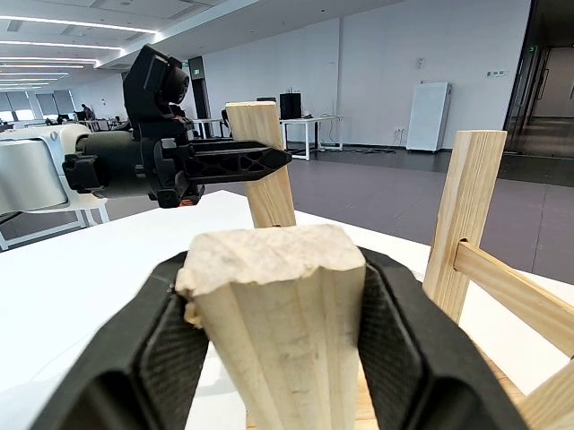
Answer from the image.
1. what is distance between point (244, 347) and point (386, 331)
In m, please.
0.038 meters
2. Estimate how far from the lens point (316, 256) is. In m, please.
0.072 meters
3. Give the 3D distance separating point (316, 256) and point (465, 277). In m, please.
0.211 meters
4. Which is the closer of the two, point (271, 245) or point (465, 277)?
point (271, 245)
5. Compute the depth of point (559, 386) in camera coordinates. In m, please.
0.143 meters
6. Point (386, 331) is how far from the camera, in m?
0.065 meters
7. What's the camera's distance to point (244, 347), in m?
0.076 meters
